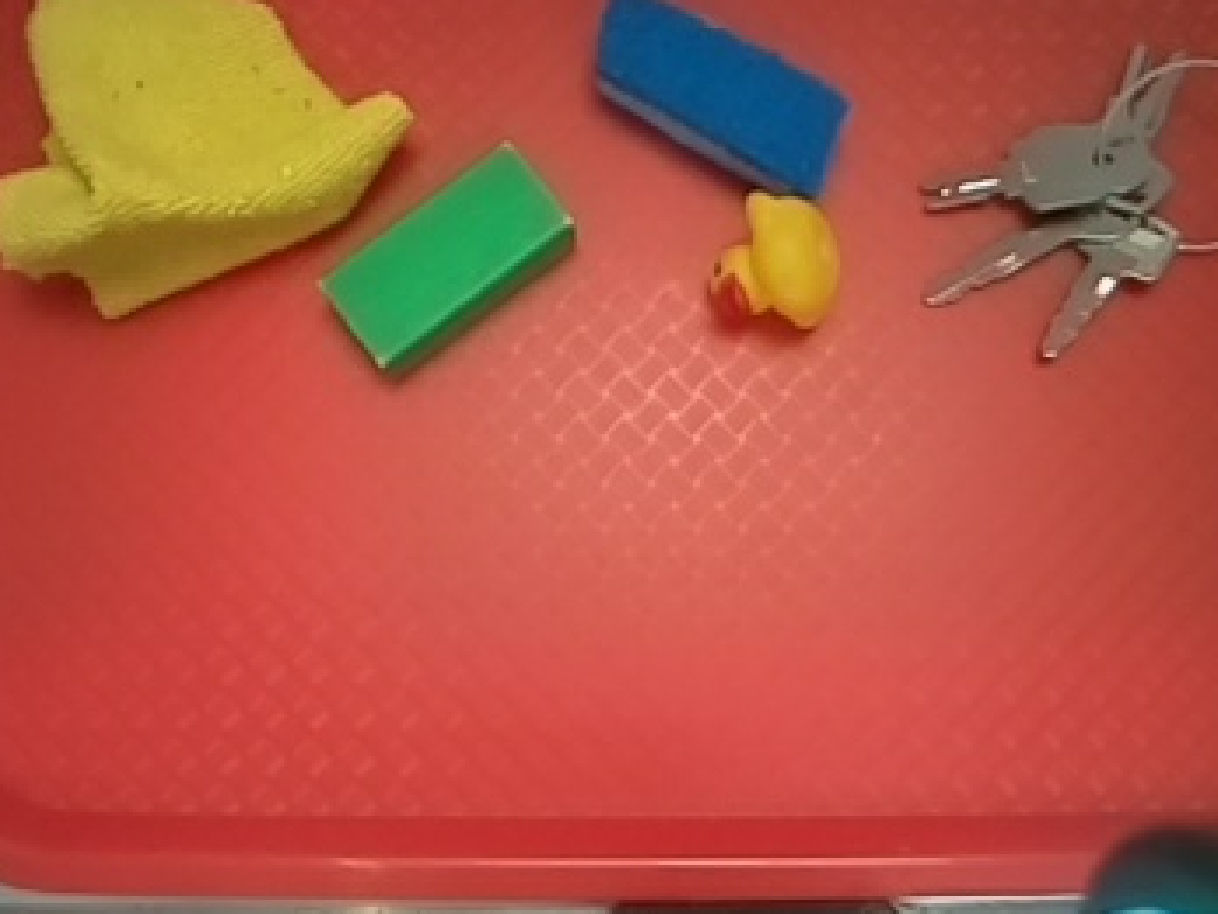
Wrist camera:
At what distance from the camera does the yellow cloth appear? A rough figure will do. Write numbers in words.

twenty-seven centimetres

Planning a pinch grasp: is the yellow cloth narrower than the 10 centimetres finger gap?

yes

